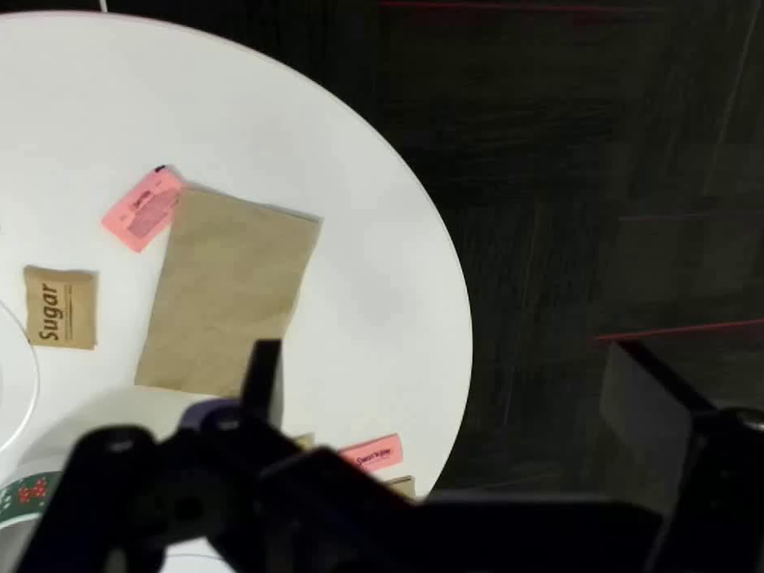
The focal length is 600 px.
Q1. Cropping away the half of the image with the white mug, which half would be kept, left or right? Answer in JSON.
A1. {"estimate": "right"}

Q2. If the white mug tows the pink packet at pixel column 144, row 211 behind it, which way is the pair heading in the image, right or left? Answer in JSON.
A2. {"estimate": "left"}

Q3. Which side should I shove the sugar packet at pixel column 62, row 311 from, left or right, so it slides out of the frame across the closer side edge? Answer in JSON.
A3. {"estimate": "right"}

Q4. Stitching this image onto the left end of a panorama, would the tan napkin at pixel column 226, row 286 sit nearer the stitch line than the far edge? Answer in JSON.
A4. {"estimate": "no"}

